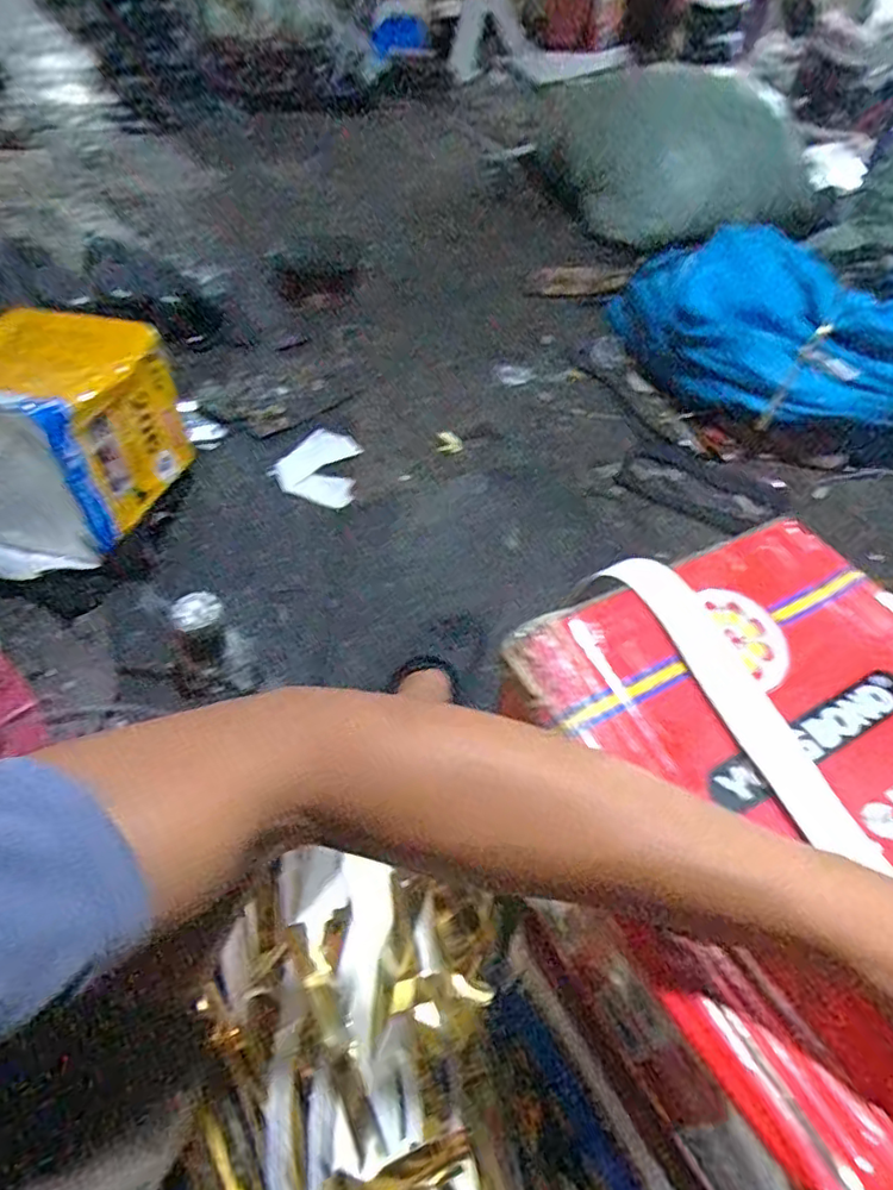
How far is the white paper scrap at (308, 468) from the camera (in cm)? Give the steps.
Endpoints: (271, 471), (353, 493)
True size ≈ 14.5 cm
Apparent size = √((353 - 271)² + (493 - 471)²) = 85 px
Focal length ≈ 660 px
Distance = focal length · true size / apparent size = 660 · 14.5 / 85 = 112.6 cm
